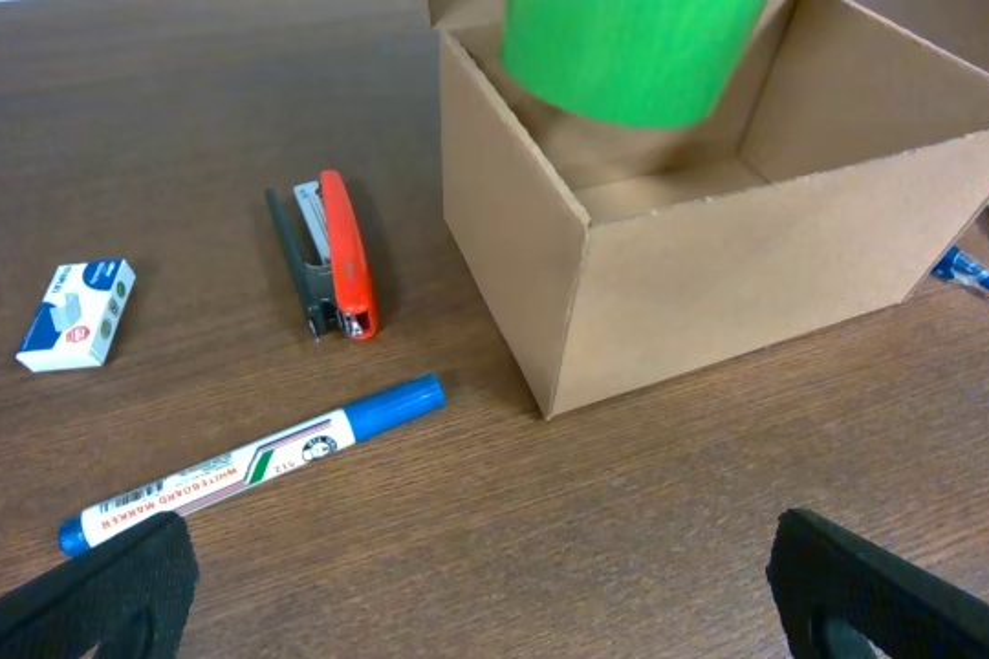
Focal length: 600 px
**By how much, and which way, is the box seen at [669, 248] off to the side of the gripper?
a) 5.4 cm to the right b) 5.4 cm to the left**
a

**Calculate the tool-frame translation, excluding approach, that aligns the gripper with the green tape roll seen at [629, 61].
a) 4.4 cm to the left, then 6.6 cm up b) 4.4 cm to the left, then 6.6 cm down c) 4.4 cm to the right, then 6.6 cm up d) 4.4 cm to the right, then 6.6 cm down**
c

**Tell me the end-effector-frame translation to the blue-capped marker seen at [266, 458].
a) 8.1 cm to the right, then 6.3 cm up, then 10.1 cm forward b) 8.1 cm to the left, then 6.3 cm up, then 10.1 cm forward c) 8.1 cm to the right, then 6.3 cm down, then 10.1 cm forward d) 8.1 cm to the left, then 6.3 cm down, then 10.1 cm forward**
d

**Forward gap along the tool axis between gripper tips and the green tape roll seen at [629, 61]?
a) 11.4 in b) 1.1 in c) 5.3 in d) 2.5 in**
c

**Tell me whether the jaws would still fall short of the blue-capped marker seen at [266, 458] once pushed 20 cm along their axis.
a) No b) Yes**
a

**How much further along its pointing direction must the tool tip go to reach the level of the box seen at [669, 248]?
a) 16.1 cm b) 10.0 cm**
b

